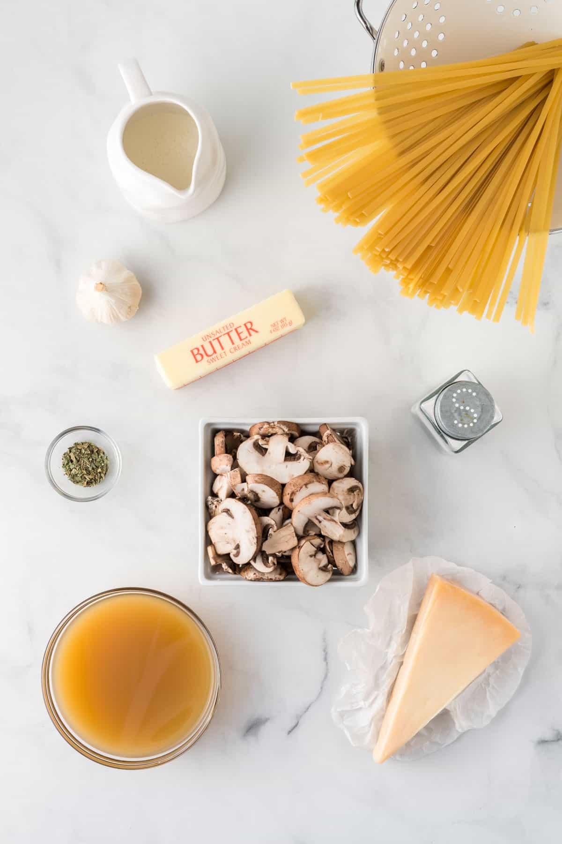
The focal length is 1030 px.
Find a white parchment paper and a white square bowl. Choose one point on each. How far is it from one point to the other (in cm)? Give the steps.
White parchment paper: at (391, 648), depth ~ 84.0 cm
White square bowl: at (306, 428), depth ~ 80.2 cm
Gap in the image plane ~ 19.3 cm
Depth gap = 84.0 - 80.2 = 3.8 cm
Distance = sqrt(gap in the image plane**2 + depth gap**2) = sqrt(19.3**2 + 3.8**2) = 19.7 cm
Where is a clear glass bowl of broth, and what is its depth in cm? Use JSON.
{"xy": [131, 677], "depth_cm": 80.7}
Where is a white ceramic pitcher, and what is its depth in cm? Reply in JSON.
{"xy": [152, 185], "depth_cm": 78.6}
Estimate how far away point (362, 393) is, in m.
0.857
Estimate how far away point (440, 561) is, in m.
0.848
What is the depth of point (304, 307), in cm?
85.7
